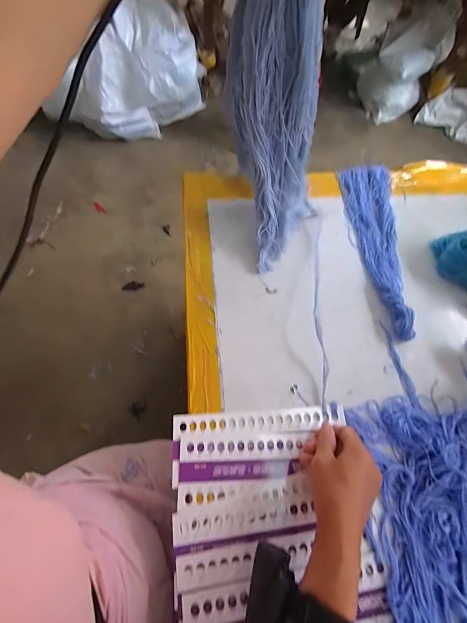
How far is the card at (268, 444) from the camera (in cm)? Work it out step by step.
Edge pixels: (172, 436), (345, 424)
True span ≈ 23.6 cm
Span in the image = sqrt((345 - 172)^2 + (436 - 424)^2) = 173 px
Focal length ≈ 290 px
Distance = focal length * true span / span in the image = 290 * 23.6 / 173 = 39.6 cm
